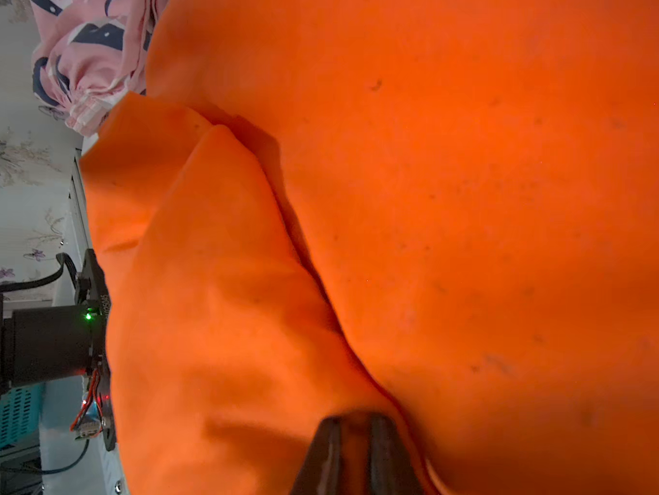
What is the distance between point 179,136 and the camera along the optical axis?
5.43 inches

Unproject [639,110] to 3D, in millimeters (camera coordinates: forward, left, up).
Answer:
(54, -54, 22)

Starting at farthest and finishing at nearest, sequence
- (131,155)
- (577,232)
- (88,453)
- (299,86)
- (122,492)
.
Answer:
(88,453) > (122,492) > (131,155) > (299,86) > (577,232)

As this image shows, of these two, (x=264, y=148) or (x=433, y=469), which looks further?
(x=264, y=148)

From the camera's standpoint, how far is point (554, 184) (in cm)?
6.2

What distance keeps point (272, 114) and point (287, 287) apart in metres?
0.058

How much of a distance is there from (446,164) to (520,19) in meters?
0.030

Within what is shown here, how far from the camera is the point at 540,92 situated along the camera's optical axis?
64mm

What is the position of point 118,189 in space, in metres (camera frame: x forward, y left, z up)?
(0.141, 0.087, 0.022)

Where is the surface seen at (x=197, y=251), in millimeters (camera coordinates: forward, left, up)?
(108, 42, -1)

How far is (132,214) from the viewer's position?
0.464ft

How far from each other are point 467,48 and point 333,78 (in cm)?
4.0

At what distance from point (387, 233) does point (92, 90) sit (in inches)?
11.88

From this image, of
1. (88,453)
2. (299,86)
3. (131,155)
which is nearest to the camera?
(299,86)

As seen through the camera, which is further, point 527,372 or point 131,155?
point 131,155

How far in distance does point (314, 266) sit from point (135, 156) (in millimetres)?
92

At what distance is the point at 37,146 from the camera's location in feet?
1.650

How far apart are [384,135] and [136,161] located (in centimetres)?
10.7

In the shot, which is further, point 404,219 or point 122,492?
point 122,492

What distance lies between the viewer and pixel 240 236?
10.4cm

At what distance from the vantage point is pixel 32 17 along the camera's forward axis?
0.435 metres

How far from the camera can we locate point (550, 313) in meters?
0.062

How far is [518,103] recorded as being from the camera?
6.6cm
